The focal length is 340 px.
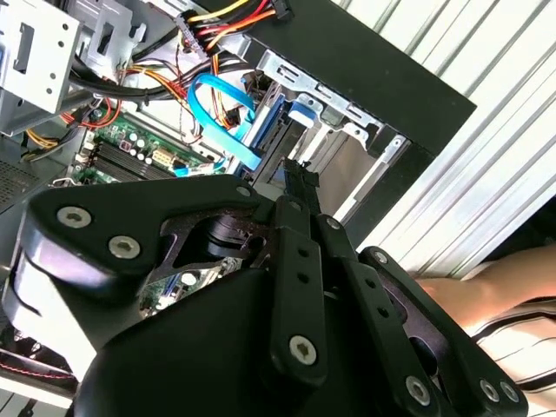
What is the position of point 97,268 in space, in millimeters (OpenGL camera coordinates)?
(-34, -12, -64)

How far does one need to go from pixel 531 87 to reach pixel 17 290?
448mm

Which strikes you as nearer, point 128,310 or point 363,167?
point 128,310

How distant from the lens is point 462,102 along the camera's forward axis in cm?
19.6

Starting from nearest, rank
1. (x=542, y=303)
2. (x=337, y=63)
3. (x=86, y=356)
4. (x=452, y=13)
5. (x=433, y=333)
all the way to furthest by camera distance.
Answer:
(x=86, y=356) → (x=433, y=333) → (x=337, y=63) → (x=452, y=13) → (x=542, y=303)

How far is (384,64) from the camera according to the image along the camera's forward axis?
0.188 meters

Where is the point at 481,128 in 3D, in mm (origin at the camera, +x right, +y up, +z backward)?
(226, 87, -376)

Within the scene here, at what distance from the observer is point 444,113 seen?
0.199 metres

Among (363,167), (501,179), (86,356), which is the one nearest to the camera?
(86,356)

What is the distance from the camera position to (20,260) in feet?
0.232

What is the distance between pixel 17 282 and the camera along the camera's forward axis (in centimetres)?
7.3

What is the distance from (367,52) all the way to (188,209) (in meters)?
0.144

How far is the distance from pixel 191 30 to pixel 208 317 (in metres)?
0.155

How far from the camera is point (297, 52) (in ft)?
0.611

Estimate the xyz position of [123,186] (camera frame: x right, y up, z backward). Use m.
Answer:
(-0.039, 0.005, -0.086)

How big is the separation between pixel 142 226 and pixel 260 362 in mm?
39

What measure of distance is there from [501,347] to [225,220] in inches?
24.04

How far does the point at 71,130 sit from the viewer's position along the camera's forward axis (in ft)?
1.190

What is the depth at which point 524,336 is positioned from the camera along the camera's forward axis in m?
0.519

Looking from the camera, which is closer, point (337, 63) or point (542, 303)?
point (337, 63)

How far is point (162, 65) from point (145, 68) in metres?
0.034

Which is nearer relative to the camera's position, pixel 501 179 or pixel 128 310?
pixel 128 310

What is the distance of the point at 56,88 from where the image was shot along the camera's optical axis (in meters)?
0.208
